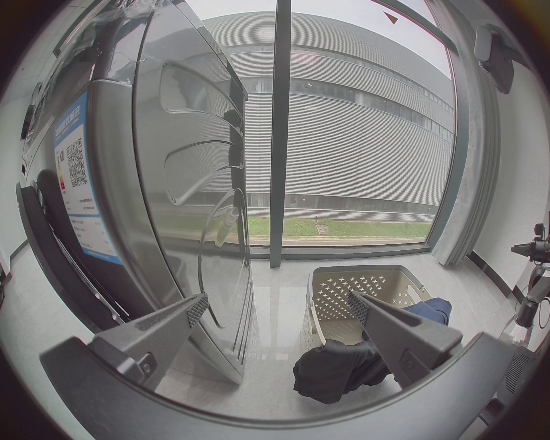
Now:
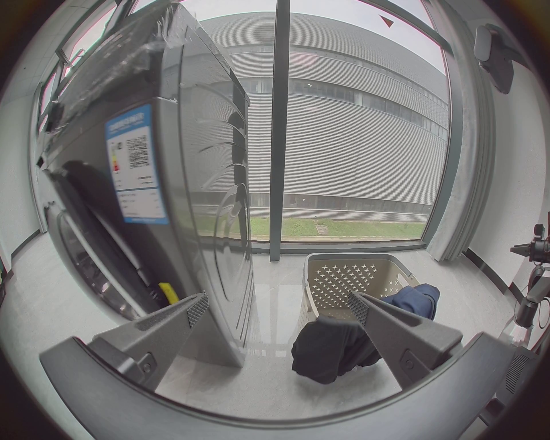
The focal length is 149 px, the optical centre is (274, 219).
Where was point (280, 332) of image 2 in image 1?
[281, 345]
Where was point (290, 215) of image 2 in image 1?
[291, 215]
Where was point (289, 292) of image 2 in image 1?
[290, 301]
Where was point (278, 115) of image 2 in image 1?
[279, 112]
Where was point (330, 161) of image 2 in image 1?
[334, 162]
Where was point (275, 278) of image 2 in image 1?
[276, 286]
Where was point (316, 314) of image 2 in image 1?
[322, 341]
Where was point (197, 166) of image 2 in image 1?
[166, 174]
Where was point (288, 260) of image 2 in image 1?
[289, 266]
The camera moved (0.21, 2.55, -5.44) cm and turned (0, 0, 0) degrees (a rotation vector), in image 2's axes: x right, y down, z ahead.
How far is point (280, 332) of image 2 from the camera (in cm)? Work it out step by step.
Same point in image 1: (281, 345)
Lens distortion: too large to triangulate
Estimated depth ≈ 53.8 cm
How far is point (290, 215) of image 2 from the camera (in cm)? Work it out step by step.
Same point in image 1: (291, 215)
Lens distortion: small
With the camera's turn undone = (291, 215) rotated by (0, 0, 0) degrees = (291, 215)
Parallax in x = 291 - 290 = 1 px, too small to triangulate
Estimated depth ≈ 100.1 cm
